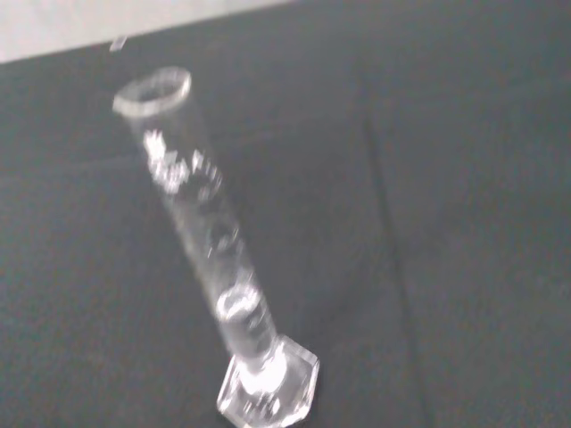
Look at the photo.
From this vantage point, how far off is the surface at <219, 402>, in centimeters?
33.0 cm
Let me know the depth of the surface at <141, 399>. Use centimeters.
34.6 cm
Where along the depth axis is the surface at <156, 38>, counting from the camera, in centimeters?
80.6 cm
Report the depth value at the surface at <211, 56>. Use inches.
28.3 in
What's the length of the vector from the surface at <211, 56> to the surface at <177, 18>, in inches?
6.7 in
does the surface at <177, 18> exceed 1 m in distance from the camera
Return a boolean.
False
